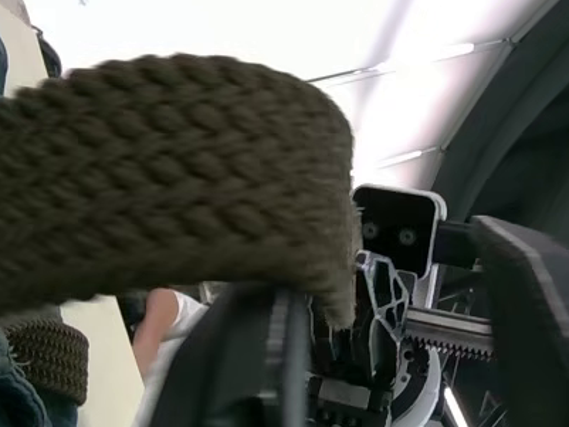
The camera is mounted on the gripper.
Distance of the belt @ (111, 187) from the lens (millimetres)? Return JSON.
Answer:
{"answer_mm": 77}
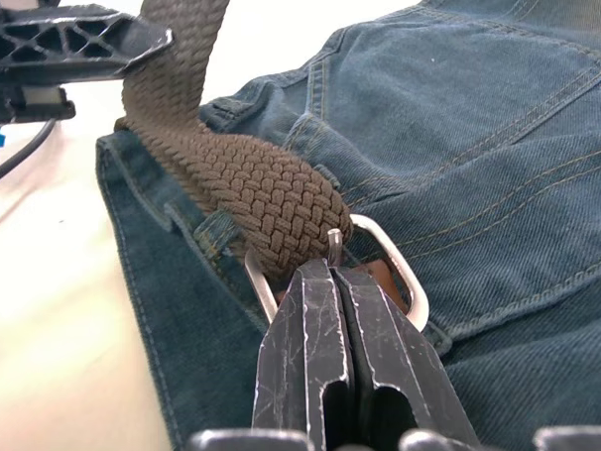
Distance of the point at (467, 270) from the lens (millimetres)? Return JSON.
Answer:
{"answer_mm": 125}
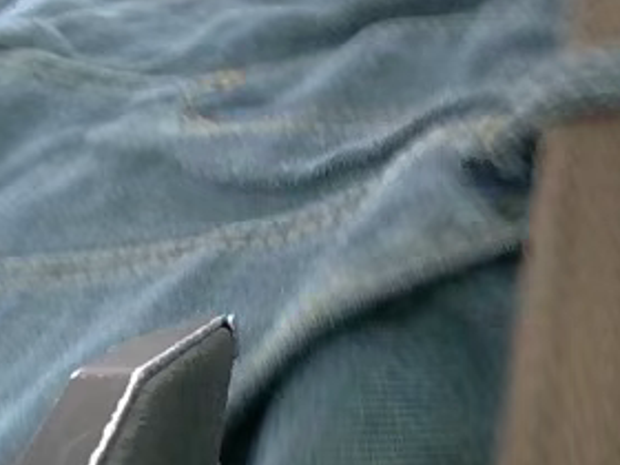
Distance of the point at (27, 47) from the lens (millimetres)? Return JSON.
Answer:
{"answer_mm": 336}
